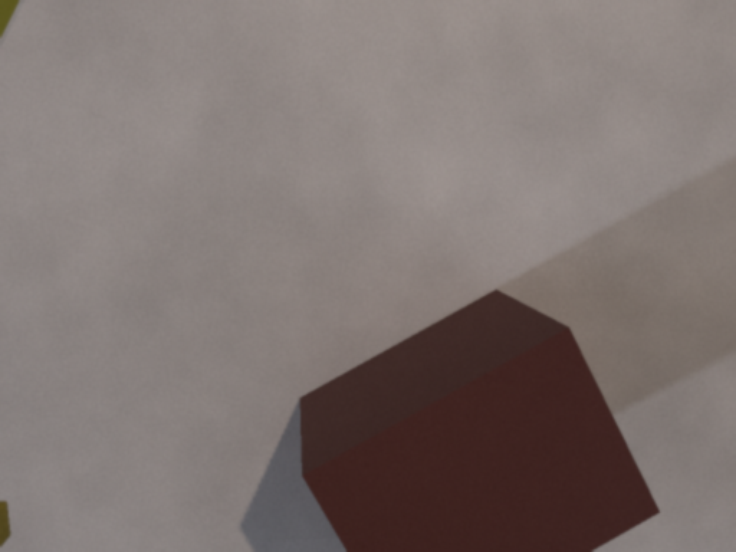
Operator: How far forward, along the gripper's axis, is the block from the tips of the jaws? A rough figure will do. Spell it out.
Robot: six centimetres
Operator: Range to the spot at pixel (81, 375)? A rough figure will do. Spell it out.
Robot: twenty centimetres
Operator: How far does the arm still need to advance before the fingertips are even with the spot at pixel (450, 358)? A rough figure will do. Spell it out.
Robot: eight centimetres
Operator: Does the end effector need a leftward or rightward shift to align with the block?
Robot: right
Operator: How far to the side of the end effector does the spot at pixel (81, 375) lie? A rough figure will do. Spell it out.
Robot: nine centimetres to the left
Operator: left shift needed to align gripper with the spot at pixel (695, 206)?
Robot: no
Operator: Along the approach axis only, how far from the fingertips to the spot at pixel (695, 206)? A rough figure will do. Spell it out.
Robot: thirteen centimetres
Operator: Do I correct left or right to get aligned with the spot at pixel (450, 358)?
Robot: right
